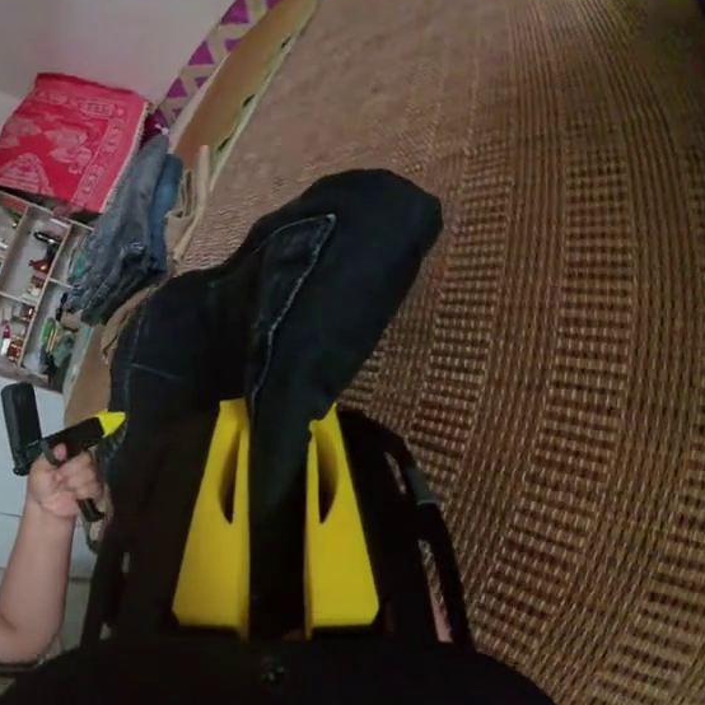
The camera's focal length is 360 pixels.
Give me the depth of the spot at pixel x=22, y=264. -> 6.0 feet
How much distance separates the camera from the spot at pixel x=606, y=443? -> 0.4 feet
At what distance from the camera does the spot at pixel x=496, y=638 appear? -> 0.4 feet
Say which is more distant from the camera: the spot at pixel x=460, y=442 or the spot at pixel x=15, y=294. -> the spot at pixel x=15, y=294
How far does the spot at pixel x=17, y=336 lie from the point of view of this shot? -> 6.1 feet
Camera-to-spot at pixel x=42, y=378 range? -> 6.1 feet
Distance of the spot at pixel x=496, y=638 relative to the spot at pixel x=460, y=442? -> 0.3 feet
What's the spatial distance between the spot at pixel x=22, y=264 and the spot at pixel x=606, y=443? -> 10.0 feet
